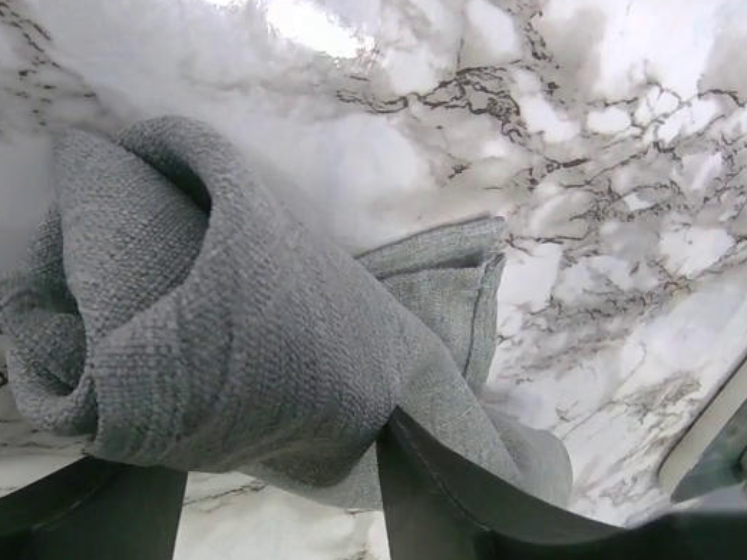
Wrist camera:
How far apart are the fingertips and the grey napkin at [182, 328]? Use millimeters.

64 millimeters

